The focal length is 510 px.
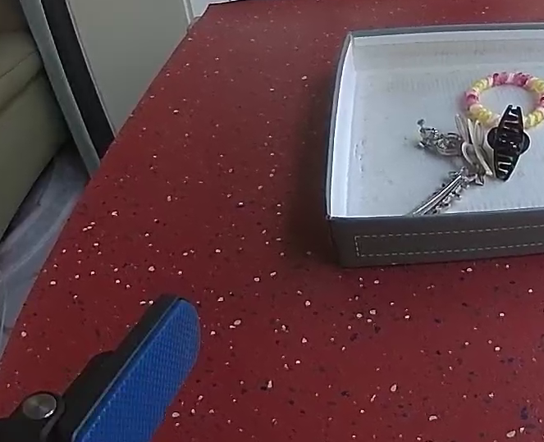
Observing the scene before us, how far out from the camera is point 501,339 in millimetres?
210

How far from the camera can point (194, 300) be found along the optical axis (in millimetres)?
272

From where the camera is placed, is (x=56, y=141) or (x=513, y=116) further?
(x=56, y=141)

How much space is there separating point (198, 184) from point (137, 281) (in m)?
0.08

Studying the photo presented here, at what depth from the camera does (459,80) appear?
358mm

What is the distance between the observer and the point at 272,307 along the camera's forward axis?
257mm

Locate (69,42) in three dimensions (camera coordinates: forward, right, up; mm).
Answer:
(963, -446, 349)

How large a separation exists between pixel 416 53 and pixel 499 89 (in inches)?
3.02

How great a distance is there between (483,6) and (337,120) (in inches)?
11.09

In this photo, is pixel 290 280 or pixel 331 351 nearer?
pixel 331 351

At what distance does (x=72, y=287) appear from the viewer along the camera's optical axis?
29.9 cm

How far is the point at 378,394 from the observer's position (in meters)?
0.21

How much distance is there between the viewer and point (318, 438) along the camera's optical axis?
7.96 inches

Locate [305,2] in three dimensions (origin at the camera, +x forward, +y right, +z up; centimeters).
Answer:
(53.6, 3.0, 24.5)

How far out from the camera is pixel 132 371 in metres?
0.09

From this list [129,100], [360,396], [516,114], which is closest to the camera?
[360,396]

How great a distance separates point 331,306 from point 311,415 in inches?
2.33

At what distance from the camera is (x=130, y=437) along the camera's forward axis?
9.0 cm

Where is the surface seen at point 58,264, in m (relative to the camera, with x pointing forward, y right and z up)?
(0.316, -0.143, -0.032)

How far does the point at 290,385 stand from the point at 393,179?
0.14 m

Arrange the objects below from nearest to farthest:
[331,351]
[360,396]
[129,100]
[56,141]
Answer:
[360,396] → [331,351] → [129,100] → [56,141]

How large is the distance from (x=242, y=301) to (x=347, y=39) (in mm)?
222

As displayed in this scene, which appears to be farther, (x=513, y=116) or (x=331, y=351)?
(x=513, y=116)
